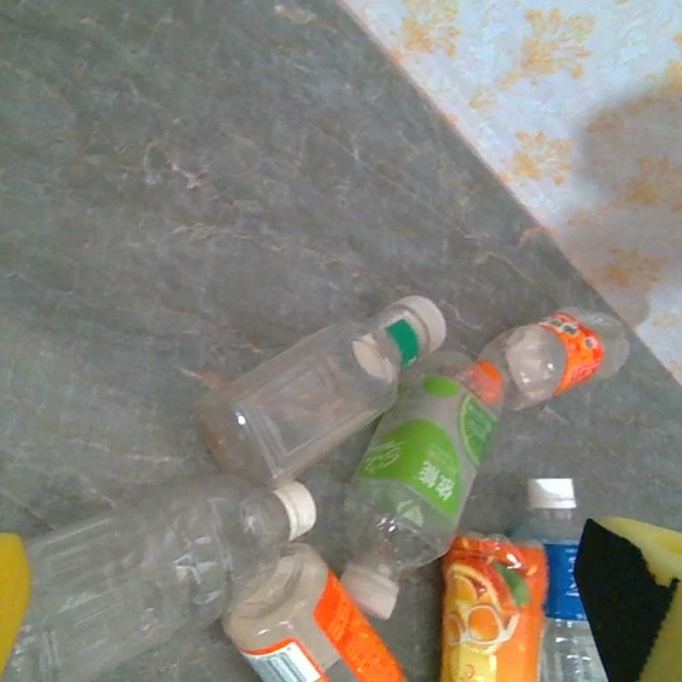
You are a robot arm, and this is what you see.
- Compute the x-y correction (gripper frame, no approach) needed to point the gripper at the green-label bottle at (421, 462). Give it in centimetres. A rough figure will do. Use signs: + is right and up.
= 7, -13
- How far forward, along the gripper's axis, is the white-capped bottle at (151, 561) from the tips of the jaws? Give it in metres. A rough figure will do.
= 0.09
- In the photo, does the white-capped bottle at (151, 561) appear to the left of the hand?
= yes
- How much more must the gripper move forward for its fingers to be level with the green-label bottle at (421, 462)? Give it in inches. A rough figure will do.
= 7
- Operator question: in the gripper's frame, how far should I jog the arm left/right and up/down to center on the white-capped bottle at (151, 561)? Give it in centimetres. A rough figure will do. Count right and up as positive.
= -6, -11
